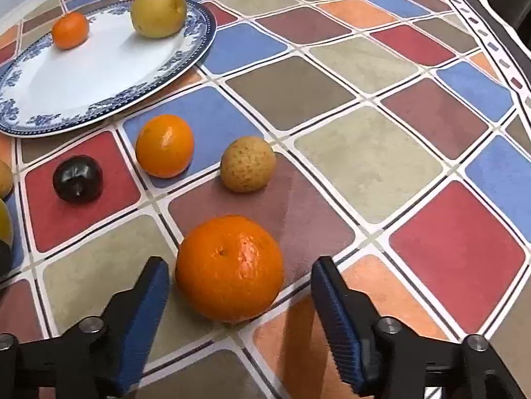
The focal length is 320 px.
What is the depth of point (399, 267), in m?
0.128
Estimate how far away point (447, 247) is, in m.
0.131
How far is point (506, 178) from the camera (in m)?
0.152
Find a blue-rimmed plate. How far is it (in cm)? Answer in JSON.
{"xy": [52, 90], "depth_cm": 22.8}
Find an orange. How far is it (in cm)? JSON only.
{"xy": [230, 263], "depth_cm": 10.2}
